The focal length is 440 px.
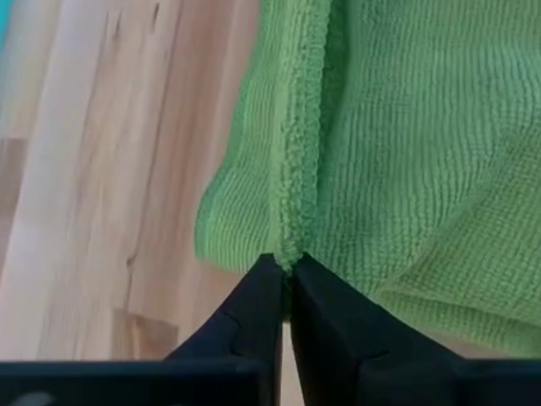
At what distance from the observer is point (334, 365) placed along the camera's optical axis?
2.69 inches

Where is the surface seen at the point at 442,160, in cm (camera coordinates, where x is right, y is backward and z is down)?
(5.2, -13.7, -1.3)

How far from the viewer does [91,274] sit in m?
0.223

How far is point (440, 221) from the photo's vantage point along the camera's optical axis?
132 mm

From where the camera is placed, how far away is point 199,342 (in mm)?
63

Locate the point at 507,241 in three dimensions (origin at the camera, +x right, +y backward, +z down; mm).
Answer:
(70, -135, 11)

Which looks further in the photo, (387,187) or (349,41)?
(349,41)

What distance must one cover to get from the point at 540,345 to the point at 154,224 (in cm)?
16.0

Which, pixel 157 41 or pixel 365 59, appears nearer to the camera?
pixel 365 59

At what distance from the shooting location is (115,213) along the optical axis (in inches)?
8.78

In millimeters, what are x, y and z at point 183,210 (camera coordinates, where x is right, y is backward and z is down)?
(-41, -206, 4)

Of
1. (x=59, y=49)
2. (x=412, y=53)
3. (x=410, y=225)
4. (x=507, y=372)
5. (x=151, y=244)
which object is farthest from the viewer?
(x=59, y=49)

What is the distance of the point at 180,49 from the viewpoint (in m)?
0.224

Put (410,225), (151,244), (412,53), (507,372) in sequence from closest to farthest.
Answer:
(507,372)
(410,225)
(412,53)
(151,244)

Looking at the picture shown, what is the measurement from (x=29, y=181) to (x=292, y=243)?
0.694ft

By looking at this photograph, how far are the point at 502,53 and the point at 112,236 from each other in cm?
18.5

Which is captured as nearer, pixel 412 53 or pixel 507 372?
pixel 507 372

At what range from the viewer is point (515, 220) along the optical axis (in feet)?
0.444

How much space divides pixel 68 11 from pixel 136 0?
2.23 inches

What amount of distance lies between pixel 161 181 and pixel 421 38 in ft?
0.427

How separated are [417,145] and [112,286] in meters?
0.157

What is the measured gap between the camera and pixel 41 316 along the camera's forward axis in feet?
0.763

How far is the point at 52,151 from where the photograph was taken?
0.251m
